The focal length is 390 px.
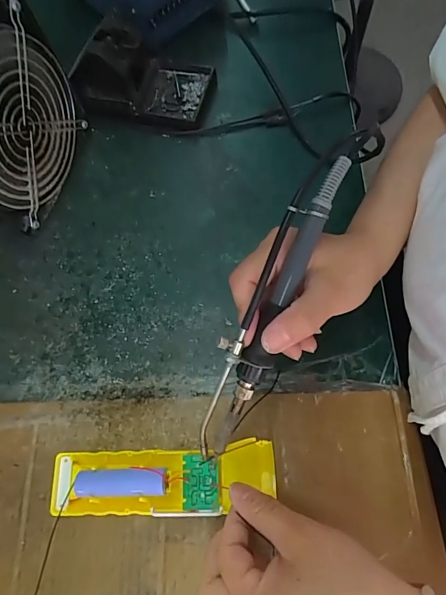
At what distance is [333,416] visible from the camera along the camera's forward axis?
0.30 meters

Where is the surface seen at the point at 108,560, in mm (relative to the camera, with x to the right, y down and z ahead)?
(-82, 188, 279)

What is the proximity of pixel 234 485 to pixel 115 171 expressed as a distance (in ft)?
0.97

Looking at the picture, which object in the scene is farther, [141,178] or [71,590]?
[141,178]

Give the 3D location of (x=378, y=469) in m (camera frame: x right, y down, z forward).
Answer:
(0.113, 0.125, 0.284)

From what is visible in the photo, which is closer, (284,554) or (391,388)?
(284,554)

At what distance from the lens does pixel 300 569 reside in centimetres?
20.1

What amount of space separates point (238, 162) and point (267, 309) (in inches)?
7.91

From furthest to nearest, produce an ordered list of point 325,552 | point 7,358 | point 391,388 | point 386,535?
point 7,358
point 391,388
point 386,535
point 325,552

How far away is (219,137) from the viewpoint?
39.4 cm

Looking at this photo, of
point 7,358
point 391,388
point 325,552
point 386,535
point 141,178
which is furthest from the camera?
point 141,178

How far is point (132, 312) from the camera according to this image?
345 mm

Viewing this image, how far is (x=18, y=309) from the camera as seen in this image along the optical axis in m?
0.35

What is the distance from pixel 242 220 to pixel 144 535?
271 mm

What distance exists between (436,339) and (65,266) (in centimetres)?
30.4

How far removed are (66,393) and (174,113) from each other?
0.922 feet

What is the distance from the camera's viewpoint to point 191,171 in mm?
382

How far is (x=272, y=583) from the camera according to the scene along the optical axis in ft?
0.66

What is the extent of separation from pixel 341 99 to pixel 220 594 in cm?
42.0

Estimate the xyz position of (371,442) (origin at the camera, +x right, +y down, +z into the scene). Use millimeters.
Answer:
(111, 108, 293)

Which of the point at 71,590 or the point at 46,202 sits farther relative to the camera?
the point at 46,202

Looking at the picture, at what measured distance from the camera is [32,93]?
30.3cm

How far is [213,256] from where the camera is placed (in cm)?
35.6
